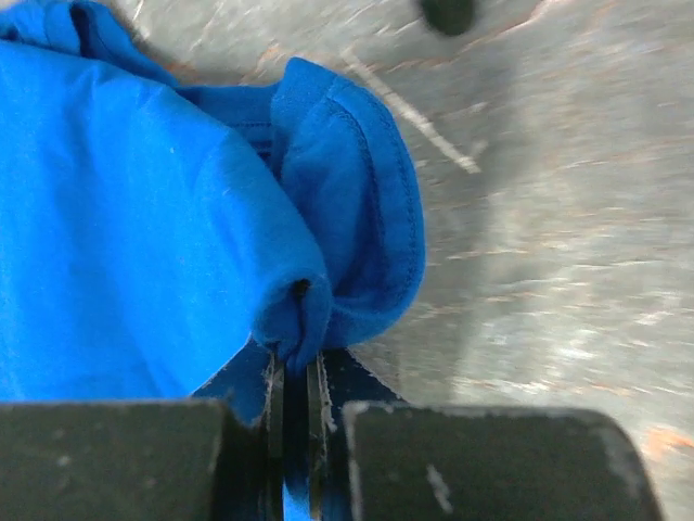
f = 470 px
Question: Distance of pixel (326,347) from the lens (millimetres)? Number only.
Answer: 106

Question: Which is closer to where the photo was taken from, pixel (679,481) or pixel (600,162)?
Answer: pixel (600,162)

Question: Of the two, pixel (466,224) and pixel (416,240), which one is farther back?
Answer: pixel (466,224)

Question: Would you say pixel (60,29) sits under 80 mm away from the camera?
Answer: no

